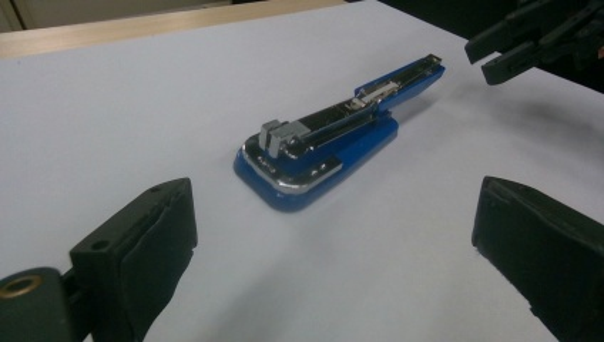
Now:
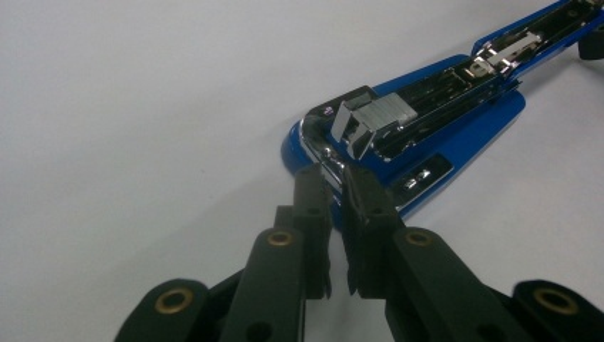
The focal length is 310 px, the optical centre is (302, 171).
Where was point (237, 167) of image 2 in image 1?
[204, 176]
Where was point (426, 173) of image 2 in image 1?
[323, 165]
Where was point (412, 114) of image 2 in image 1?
[307, 130]
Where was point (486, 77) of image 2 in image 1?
[360, 109]
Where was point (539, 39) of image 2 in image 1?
[397, 85]
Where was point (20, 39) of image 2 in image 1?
[52, 111]
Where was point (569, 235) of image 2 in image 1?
[428, 201]
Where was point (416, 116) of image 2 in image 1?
[310, 131]
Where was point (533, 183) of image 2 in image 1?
[406, 173]
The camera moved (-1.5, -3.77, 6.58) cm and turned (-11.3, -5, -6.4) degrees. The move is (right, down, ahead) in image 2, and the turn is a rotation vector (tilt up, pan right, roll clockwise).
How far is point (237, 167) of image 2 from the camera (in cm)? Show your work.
Same point in image 1: (204, 176)
Lens distortion: small
Without the rotation = (204, 176) rotated by (11.3, 5, 6.4) degrees = (235, 105)
Parallax in y = 105 - 167 = -62 px
Pixels from centre = 105 - 171 = -66 px
Depth = (focal length × move down - pixels from centre × move ahead) / parallax = (310 × (-3.77) - (-66) × 6.58) / (-62) = (-1168.7 - (-434.28)) / (-62) = -734.42 / (-62) = 11.8 cm
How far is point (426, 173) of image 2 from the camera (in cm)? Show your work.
Same point in image 1: (323, 165)
Lens distortion: small
Without the rotation = (323, 165) rotated by (11.3, 5, 6.4) degrees = (355, 107)
Parallax in x = 355 - 426 = -71 px
Pixels from centre = 355 - 302 = 53 px
Depth = (focal length × move right - pixels from centre × move ahead) / parallax = (310 × (-1.5) - 53 × 6.58) / (-71) = (-465 - 348.74) / (-71) = -813.74 / (-71) = 11.5 cm
